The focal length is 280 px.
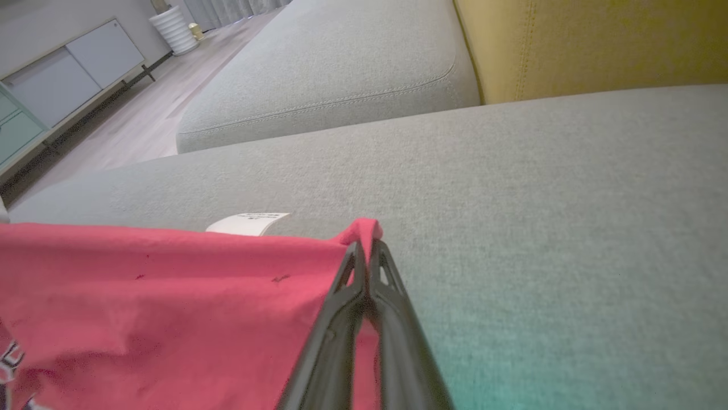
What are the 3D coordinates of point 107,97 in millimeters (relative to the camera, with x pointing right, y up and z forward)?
(-2149, 1092, 2244)

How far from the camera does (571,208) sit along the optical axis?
0.504 ft

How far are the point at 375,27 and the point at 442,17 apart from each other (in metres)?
0.131

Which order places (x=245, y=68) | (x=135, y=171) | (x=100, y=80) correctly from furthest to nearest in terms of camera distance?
(x=100, y=80) > (x=245, y=68) > (x=135, y=171)

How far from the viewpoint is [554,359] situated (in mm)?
111

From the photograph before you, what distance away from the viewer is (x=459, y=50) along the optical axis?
437 mm

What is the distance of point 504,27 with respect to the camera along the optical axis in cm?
32.0

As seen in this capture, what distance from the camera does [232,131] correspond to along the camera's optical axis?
475 millimetres

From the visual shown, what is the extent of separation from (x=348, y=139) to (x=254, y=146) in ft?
0.406

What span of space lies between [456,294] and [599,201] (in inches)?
3.92

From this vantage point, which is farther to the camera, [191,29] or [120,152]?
[191,29]

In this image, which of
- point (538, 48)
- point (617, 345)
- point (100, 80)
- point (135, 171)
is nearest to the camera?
point (617, 345)

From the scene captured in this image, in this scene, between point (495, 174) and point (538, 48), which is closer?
point (495, 174)

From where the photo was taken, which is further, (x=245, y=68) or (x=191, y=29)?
(x=191, y=29)

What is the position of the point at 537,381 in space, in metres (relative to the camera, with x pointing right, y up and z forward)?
(0.068, -0.060, 0.108)

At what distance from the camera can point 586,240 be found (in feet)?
0.457

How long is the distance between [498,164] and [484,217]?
51 millimetres

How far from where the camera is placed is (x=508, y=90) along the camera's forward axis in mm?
359

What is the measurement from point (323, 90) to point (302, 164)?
0.774 ft

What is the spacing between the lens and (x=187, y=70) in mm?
2246

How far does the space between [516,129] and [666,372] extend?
0.176 metres

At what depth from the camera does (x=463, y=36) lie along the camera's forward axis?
1.671 feet

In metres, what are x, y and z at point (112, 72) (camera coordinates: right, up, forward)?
(-1.884, 1.166, 2.004)
